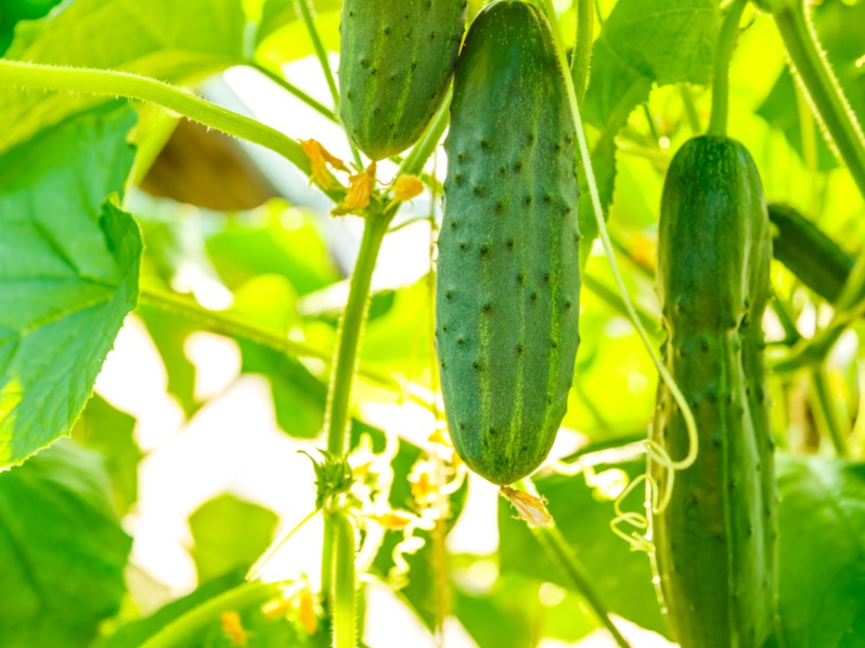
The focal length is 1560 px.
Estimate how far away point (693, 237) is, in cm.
42.7
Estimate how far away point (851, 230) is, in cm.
60.5
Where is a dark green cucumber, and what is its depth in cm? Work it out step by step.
Pixel: (809, 253)
Opposite edges: (769, 205), (840, 293)
Span in the image = √((840 − 769)² + (293 − 205)²) = 113 px
Real span ≈ 3.6 cm
Depth = focal length × real span / span in the image = 1560 × 3.6 / 113 = 49.7 cm
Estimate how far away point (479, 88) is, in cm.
39.2
